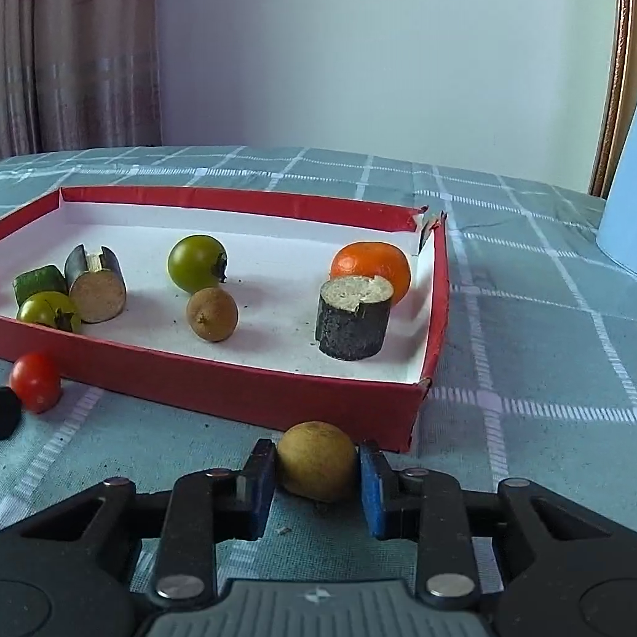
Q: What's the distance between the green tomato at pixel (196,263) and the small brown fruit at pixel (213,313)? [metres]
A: 0.047m.
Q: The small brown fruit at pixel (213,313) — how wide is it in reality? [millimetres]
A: 25mm.
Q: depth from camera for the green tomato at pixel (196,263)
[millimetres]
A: 250mm.
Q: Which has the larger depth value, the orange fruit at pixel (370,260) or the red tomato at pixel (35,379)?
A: The orange fruit.
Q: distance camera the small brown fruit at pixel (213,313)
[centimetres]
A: 21.8cm.
